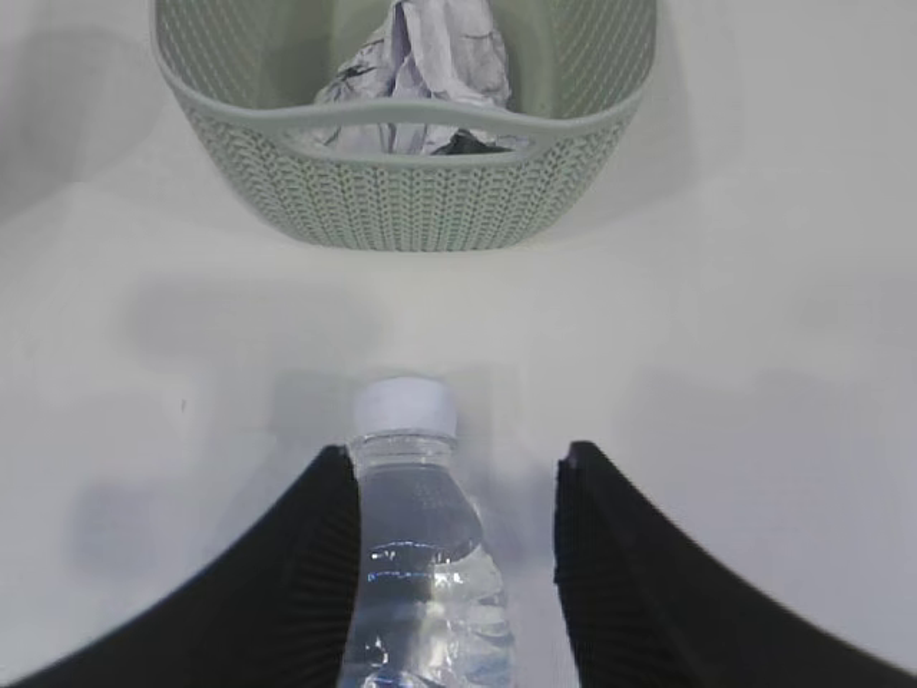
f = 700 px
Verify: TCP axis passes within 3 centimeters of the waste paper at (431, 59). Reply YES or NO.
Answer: NO
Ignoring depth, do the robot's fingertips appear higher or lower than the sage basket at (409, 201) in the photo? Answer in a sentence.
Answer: The robot's fingertips are lower in the photo.
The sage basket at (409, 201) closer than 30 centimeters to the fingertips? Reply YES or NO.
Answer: YES
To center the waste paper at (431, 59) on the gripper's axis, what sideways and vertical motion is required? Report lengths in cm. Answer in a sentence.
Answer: You'd move 0.5 centimeters left and 5.3 centimeters up.
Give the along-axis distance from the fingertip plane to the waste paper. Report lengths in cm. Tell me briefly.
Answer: Roughly 16.5 centimeters.
